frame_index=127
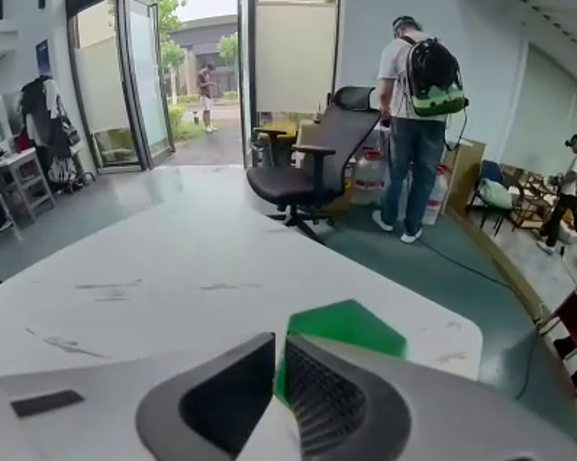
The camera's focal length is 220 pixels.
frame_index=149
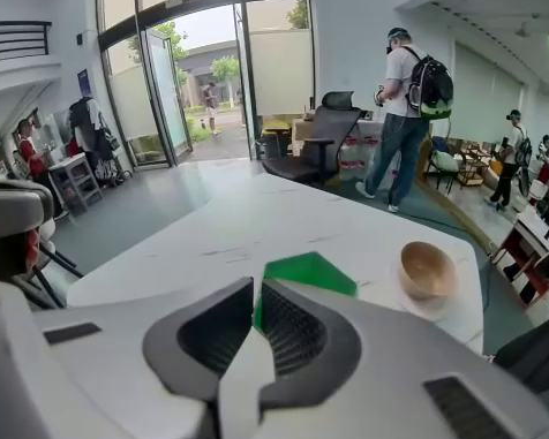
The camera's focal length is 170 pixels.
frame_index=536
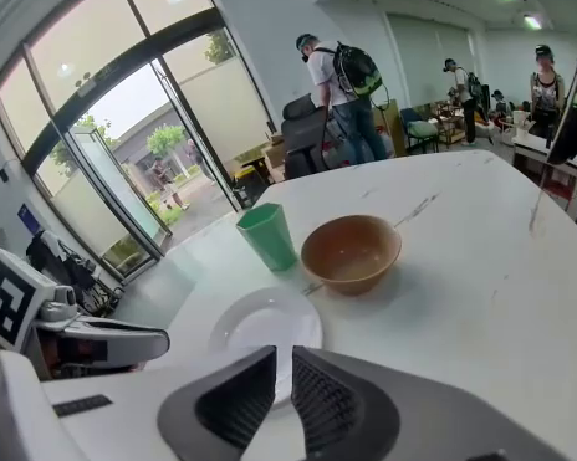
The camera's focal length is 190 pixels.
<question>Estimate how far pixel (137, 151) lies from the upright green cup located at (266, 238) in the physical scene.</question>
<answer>They're about 3.34 m apart.</answer>
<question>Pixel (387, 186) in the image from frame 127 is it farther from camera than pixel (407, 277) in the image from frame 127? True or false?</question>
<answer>true</answer>
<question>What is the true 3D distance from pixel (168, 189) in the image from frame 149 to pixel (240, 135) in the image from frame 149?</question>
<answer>My estimate is 1.55 m.</answer>
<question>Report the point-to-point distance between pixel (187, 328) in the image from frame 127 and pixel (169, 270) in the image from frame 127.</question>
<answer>It comes to 0.12 m.</answer>
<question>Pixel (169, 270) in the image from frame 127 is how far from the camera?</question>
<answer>Roughly 0.34 m from the viewpoint.</answer>
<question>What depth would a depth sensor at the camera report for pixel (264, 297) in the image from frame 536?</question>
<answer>I'd say 0.24 m.</answer>
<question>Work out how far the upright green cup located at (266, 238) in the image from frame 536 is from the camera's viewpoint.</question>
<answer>Roughly 0.25 m from the viewpoint.</answer>
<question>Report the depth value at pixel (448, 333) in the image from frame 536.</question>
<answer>It's about 0.13 m away.</answer>
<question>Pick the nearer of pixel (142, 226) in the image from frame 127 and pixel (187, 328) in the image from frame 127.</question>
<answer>The closer one is pixel (187, 328) in the image from frame 127.</answer>
